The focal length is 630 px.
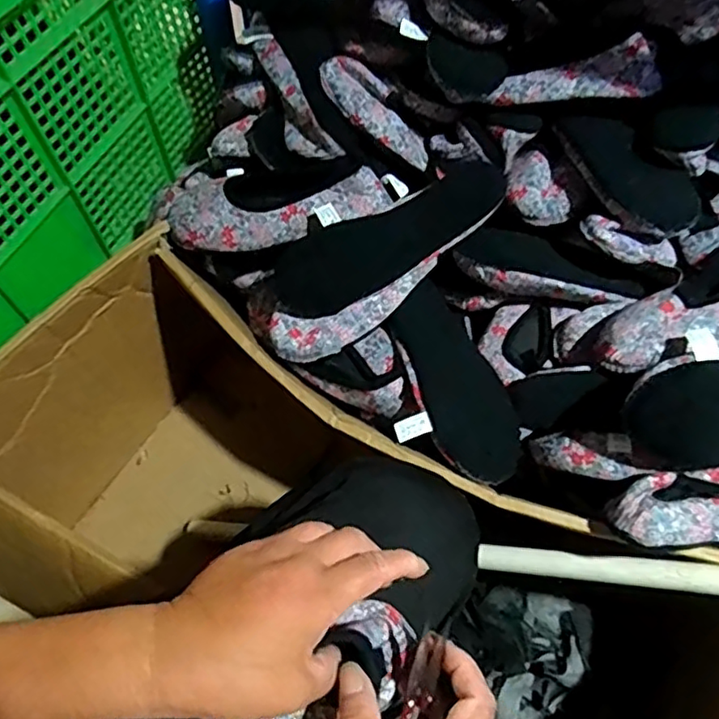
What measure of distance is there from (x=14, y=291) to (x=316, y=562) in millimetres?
560

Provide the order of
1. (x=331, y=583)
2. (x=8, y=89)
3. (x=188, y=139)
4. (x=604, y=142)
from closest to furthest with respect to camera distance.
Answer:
(x=331, y=583) → (x=8, y=89) → (x=604, y=142) → (x=188, y=139)

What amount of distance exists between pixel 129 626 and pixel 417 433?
0.352m

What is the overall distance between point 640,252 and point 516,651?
46.0 cm

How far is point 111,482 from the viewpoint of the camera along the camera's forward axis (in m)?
0.847

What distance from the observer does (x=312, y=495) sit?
20.41 inches

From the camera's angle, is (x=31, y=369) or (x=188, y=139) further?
(x=188, y=139)

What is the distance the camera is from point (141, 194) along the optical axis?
0.880 m

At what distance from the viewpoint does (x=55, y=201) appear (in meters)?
0.721

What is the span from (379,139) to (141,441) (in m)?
0.512

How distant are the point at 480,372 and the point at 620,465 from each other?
6.45 inches

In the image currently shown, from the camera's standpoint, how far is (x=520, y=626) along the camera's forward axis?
711 mm

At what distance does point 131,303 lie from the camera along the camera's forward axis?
731 millimetres

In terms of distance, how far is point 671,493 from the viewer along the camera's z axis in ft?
1.824

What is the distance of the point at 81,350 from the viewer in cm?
70.6

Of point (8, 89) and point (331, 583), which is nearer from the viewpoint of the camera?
point (331, 583)

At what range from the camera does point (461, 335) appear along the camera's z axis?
687 mm

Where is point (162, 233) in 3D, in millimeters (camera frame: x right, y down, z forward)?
(-222, -142, 704)

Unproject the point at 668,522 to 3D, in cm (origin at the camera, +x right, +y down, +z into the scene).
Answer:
(26.2, 13.8, 53.0)

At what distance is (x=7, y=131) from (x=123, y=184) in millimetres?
211

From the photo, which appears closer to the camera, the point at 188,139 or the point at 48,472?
the point at 48,472

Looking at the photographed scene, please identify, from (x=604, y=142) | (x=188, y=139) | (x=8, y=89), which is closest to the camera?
(x=8, y=89)

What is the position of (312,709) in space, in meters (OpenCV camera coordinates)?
(-0.027, 0.202, 0.361)
